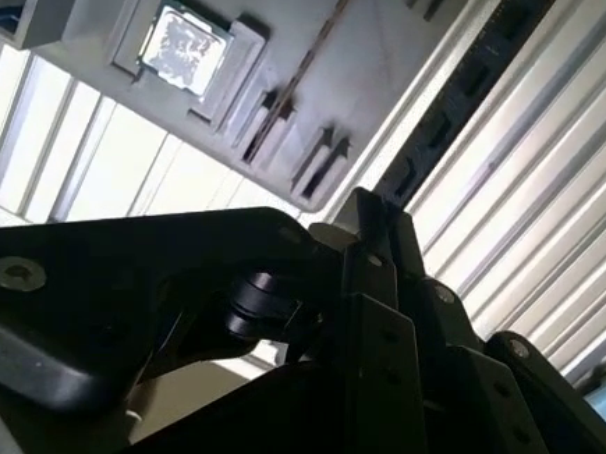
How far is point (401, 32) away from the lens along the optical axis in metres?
0.271

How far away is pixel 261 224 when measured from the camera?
0.362 ft

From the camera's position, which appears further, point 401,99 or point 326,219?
point 326,219

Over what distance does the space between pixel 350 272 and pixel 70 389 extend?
0.056m

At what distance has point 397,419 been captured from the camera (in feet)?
0.233

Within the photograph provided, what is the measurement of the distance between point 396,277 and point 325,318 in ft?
0.081

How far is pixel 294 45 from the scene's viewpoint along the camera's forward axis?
0.914 ft

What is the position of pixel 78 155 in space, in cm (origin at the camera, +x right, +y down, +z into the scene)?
(-12.7, -4.1, 32.7)

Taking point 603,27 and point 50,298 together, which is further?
point 603,27

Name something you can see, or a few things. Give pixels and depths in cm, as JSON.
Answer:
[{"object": "ram", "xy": [468, 78], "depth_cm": 14.2}, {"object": "square silver CPU chip", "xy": [185, 46], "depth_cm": 27.4}]

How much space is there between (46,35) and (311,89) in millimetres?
127

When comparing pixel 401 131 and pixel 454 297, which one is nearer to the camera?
pixel 454 297

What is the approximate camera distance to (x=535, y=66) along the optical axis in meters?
0.278

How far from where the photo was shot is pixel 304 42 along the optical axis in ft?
0.911

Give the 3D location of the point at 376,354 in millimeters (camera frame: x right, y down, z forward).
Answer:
(11, 19, 83)

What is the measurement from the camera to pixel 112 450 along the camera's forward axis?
6.8cm

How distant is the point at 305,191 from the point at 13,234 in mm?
219

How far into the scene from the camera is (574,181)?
30.3cm
